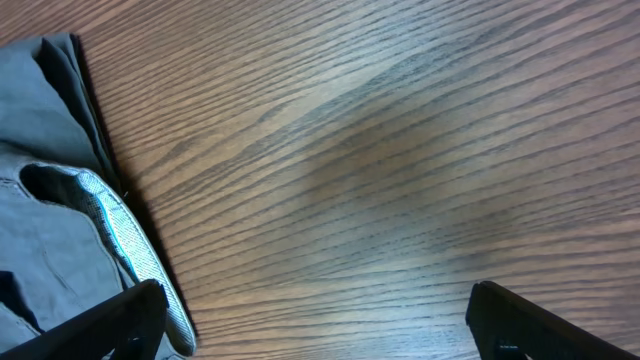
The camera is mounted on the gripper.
Is the grey fabric @ x=65, y=236 less than 520 mm away from the gripper tips or not? Answer: yes
